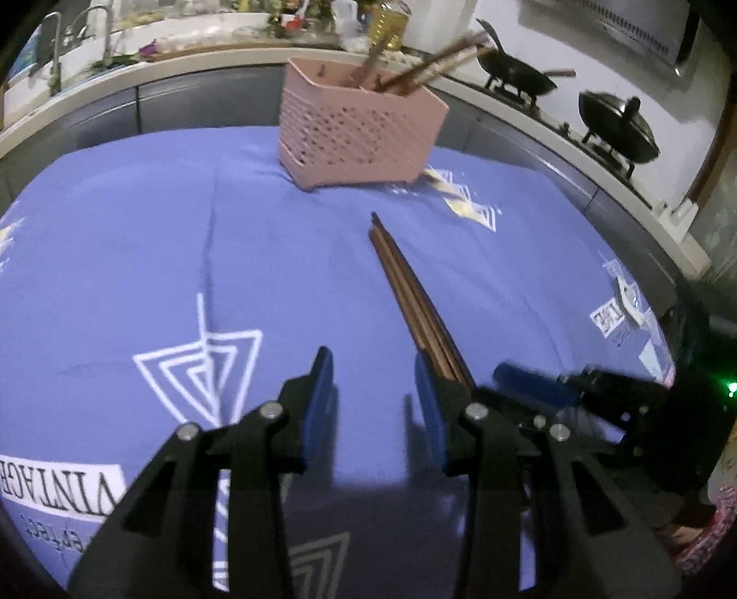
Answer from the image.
1. distance from camera to point (522,372), in cm? Answer in JSON.
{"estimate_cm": 16.3}
2. Determine whether point (182,176) or point (610,214) is closer to the camera. Answer in JSON.
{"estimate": "point (182,176)"}
3. checking depth order, point (285,219) or point (429,128) nearer the camera? Answer in JSON.
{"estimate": "point (285,219)"}
